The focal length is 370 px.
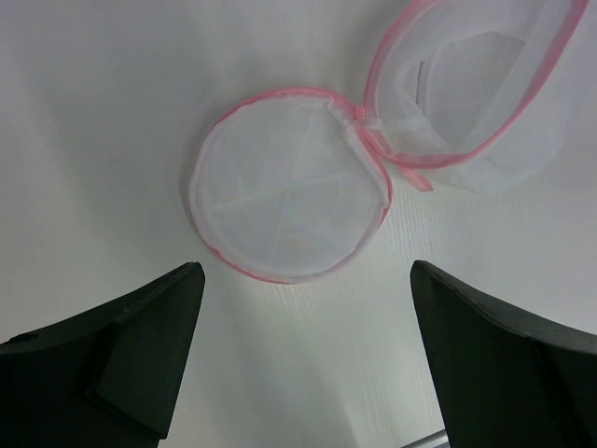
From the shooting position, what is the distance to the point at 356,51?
30.7cm

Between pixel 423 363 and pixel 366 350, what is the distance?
2.69 inches

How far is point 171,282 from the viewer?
0.118m

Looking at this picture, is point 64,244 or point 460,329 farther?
point 64,244

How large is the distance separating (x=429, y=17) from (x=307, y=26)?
95 mm

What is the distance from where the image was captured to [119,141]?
28.4 cm

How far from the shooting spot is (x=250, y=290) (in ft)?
1.076

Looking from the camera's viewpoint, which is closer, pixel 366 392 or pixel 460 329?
pixel 460 329

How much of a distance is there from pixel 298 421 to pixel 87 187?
292 mm

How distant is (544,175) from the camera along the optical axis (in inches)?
14.47

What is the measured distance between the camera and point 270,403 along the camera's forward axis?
35.3 cm

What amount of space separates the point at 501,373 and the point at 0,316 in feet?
1.175

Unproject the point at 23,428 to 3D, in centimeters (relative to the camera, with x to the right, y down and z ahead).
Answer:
(-4.7, 3.5, 6.1)

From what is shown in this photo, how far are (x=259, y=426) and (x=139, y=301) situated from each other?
0.310m

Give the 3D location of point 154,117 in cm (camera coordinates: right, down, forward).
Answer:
(-11.8, -8.5, 28.6)

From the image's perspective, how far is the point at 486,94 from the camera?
0.338m

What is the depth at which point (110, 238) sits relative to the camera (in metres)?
0.296

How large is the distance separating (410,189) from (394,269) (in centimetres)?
7.8

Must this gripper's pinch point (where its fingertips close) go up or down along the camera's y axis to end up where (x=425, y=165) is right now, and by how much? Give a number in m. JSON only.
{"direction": "up", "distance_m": 0.065}

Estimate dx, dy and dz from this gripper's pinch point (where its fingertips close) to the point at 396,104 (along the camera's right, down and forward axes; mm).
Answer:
(68, -108, 118)

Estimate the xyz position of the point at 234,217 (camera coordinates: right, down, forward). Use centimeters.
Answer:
(-5.9, -0.6, 31.3)

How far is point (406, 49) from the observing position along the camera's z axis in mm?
261

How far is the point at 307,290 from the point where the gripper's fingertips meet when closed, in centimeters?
19.5

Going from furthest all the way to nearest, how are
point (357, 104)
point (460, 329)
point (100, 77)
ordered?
point (357, 104) > point (100, 77) > point (460, 329)

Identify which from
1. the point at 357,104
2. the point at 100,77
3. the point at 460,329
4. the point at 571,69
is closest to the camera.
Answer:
the point at 460,329

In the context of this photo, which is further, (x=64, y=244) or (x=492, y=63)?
(x=492, y=63)

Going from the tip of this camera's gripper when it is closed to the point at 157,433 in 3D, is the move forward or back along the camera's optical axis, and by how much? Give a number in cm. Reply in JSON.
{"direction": "back", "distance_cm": 4.4}
